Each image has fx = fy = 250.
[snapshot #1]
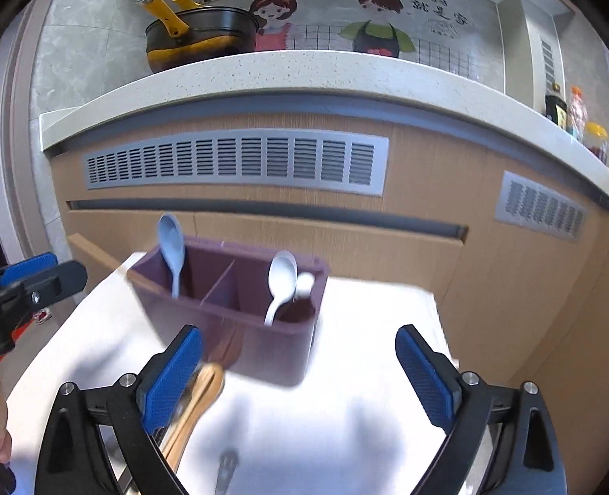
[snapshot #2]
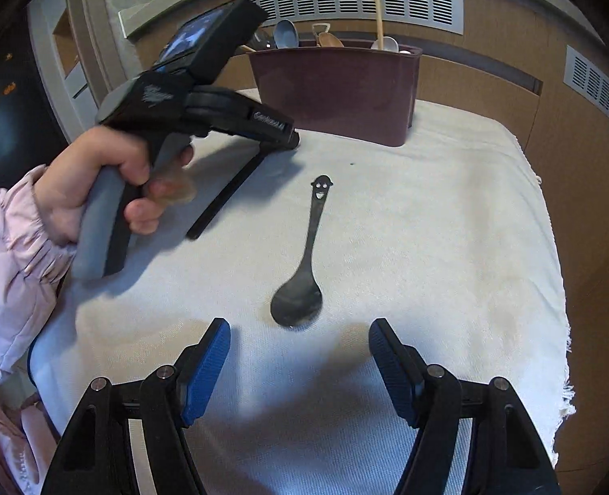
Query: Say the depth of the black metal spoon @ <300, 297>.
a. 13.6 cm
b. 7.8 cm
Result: a
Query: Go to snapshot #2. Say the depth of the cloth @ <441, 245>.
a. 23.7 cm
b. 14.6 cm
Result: b
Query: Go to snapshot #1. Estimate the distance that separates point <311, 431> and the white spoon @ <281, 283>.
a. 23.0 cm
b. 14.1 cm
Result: b
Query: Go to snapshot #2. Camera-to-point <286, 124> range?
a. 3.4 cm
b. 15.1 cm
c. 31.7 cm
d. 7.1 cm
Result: b
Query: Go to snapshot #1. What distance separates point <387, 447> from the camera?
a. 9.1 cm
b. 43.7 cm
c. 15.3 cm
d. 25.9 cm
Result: c
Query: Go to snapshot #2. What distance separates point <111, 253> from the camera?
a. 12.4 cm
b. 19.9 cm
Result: a
